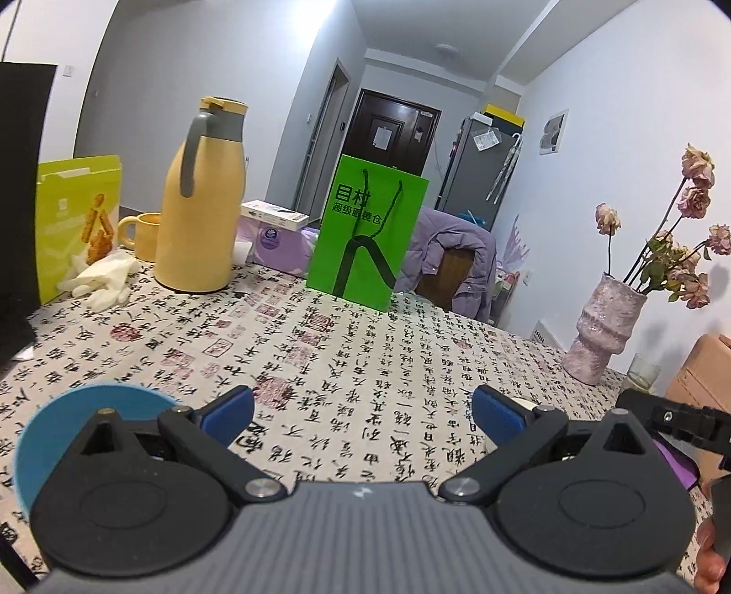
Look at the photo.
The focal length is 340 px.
What is the range offset of the green paper bag at pixel column 368, row 237 behind the yellow-green box at pixel column 75, row 219? Use inches. No need to be exact. Number only.
11
I want to know how far the yellow-green box at pixel column 75, row 219 is from the yellow thermos at pixel column 199, row 205. Use inches. No need to be exact. Number only.
8
Is the yellow mug at pixel column 139, row 236 at less than 51 in from the camera?
Yes
depth of the yellow thermos at pixel column 199, row 205
Use inches. No need to be exact. Number only.
18
